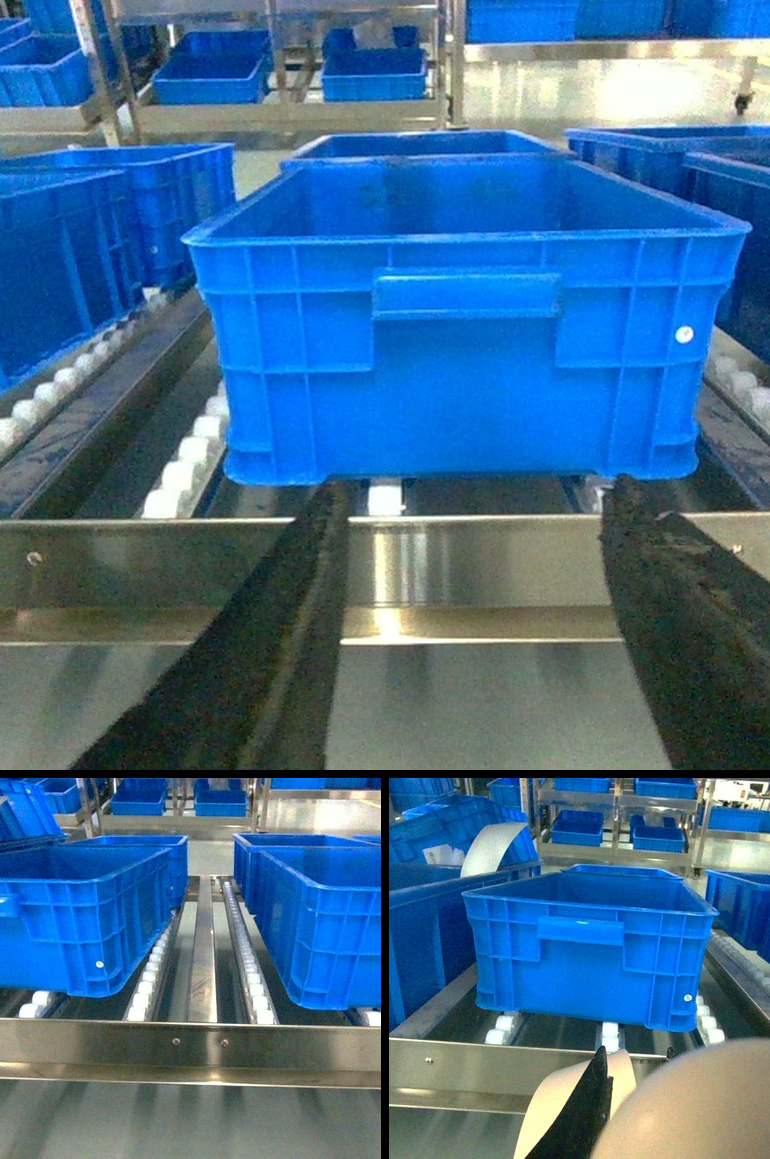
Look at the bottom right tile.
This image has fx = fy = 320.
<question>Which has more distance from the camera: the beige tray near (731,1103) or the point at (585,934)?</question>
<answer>point at (585,934)</answer>
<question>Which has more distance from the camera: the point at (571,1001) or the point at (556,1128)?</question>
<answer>point at (571,1001)</answer>
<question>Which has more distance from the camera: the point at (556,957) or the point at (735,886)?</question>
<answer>point at (735,886)</answer>
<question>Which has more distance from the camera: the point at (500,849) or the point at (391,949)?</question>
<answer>point at (500,849)</answer>
